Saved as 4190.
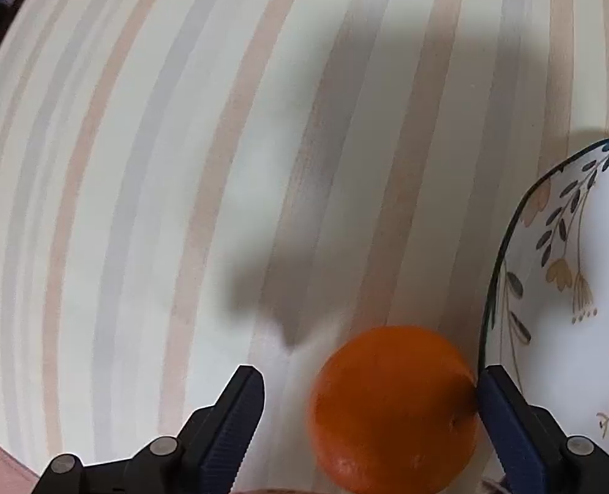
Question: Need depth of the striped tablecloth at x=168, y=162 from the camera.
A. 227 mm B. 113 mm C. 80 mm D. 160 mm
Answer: D

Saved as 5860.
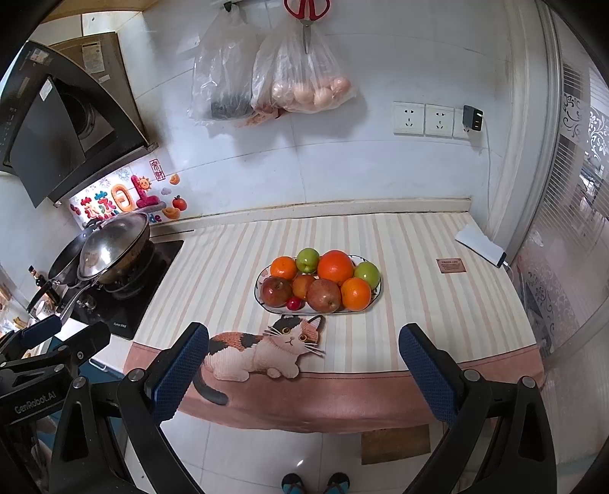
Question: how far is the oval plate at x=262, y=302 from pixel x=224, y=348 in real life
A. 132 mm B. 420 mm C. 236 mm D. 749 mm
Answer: A

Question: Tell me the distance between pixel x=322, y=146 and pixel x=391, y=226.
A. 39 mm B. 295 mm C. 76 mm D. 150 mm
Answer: B

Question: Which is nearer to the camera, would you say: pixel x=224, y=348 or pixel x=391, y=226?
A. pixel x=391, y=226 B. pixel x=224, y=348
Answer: B

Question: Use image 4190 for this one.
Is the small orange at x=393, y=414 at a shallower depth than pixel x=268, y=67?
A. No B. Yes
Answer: B

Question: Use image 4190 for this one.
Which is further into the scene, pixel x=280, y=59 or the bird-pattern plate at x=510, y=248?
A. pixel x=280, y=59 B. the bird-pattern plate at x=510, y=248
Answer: A

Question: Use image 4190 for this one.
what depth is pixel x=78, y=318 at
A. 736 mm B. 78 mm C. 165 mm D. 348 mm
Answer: C

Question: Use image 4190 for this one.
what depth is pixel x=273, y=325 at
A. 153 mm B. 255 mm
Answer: A

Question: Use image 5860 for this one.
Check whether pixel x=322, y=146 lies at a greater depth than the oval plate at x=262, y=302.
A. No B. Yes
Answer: B

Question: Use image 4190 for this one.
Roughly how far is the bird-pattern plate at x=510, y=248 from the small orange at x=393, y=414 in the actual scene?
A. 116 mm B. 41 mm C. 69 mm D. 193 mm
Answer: C

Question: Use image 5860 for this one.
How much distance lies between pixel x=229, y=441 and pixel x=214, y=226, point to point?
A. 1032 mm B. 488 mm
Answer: A

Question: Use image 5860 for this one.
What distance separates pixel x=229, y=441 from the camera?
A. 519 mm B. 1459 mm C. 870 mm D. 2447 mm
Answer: C

